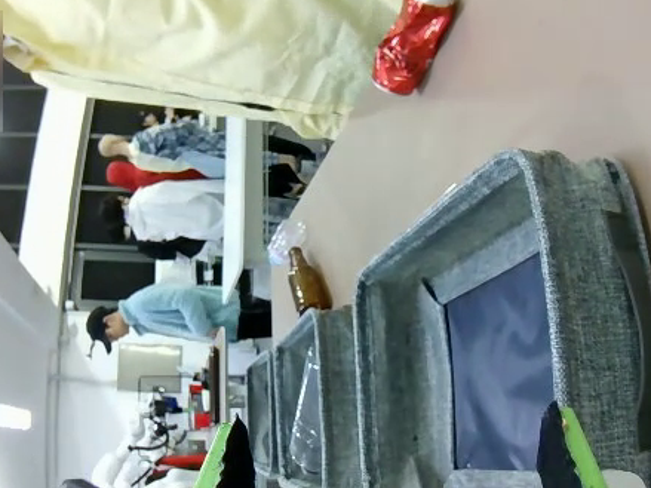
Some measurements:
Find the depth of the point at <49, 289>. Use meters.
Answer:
5.026
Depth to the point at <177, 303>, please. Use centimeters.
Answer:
248.1
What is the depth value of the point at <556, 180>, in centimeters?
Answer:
27.0
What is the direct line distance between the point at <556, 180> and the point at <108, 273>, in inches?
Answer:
230.5
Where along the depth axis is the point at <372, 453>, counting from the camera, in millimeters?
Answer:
463
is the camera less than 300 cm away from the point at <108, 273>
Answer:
no
